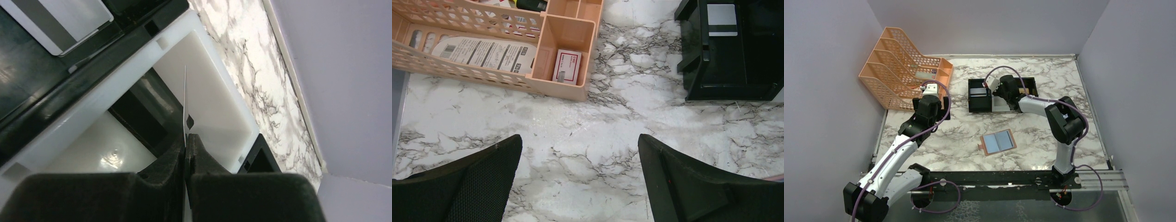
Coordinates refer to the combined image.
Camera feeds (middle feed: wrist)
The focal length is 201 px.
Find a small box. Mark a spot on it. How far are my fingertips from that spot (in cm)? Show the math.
Where the fingertips would meet: at (580, 138), depth ≈ 14.9 cm
Small box: at (568, 66), depth ≈ 30.8 cm
Forward = object depth − fingertip depth = 30.8 − 14.9 = 15.9 cm
Right of the fingertips ≈ -2.6 cm
Down from the fingertips ≈ -9.0 cm
Total distance = √(forward² + right² + down²) = √(15.9² + (-2.6)² + (-9.0)²) = 18.5 cm
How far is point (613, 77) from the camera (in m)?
0.321
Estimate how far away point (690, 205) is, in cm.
7.7
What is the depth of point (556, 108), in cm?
31.6
